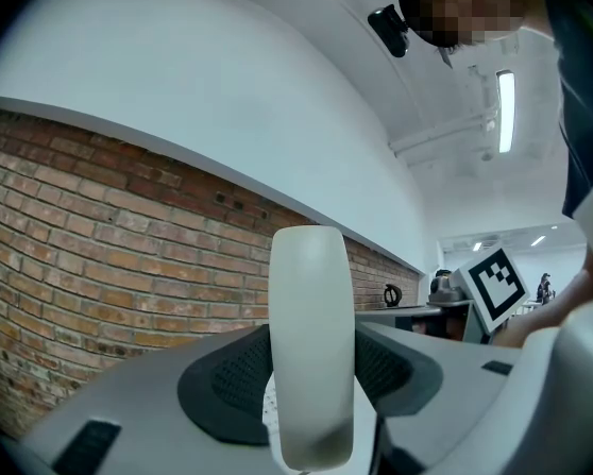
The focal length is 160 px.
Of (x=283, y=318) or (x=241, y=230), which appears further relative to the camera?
(x=241, y=230)

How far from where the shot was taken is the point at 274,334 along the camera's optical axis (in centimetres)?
7.7

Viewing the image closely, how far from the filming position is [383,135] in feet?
5.03

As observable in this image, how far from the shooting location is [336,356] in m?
0.07

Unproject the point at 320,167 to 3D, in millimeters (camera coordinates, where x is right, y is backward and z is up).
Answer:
(112, -740, 341)

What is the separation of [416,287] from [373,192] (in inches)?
84.73

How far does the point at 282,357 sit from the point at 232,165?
533 mm

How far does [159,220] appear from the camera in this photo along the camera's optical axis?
43.8 centimetres

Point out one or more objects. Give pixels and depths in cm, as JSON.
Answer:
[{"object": "handset", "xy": [310, 338], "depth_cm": 7.4}]

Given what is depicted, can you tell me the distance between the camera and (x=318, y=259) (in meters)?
0.09

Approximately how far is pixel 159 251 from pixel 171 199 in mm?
175

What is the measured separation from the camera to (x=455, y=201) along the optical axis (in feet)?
7.26

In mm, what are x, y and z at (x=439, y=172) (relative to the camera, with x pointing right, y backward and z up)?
(2410, -2060, 1155)

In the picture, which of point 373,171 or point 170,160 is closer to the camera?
point 170,160

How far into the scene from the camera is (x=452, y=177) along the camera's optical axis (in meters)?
2.08

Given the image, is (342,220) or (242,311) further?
(342,220)

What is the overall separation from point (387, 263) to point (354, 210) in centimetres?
89.9

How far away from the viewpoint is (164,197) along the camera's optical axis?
0.45m
